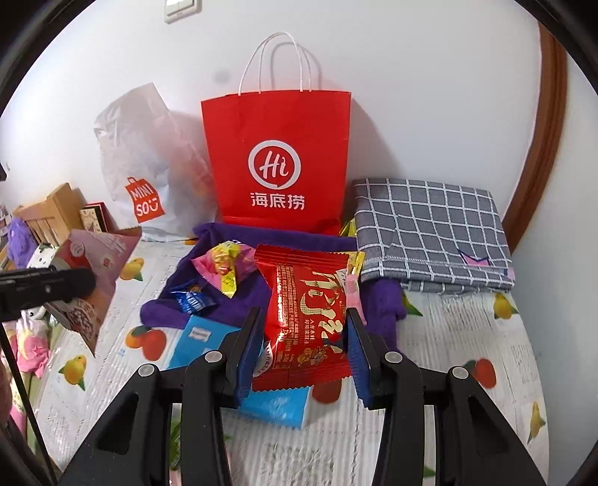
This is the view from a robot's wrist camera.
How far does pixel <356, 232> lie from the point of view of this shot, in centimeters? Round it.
About 40 cm
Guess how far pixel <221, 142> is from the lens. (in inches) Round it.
About 12 in
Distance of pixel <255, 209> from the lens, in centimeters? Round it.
About 40 cm
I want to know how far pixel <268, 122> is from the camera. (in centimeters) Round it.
About 29 cm
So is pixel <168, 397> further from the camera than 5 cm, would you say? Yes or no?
Yes
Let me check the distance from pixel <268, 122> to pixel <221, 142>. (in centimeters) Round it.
About 8 cm
